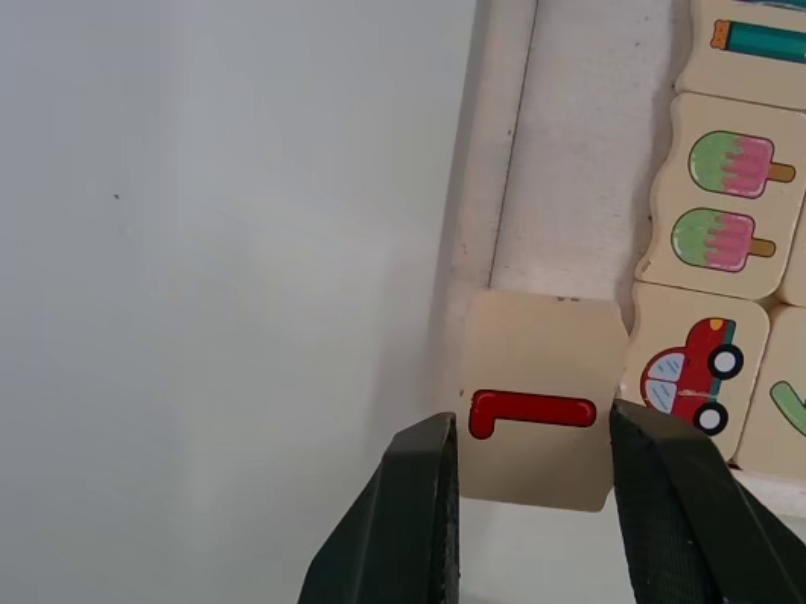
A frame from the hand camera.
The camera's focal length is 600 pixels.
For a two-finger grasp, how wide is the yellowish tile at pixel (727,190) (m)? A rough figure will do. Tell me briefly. 0.03 m, roughly.
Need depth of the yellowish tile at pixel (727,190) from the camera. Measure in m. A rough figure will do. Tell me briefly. Its depth is about 0.11 m.
